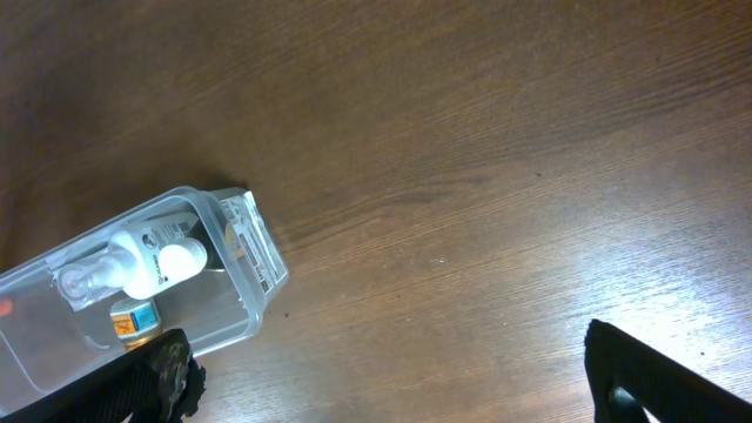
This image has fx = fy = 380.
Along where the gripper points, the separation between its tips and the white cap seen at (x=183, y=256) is 172 mm.
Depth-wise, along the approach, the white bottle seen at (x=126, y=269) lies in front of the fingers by 180 mm.
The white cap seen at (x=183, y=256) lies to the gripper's left.
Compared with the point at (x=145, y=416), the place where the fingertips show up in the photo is higher.
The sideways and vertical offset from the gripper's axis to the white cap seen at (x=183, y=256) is 143 mm left and 79 mm down.
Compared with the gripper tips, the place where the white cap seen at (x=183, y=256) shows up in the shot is higher.
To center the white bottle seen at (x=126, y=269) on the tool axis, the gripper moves 196 mm left and 96 mm down.
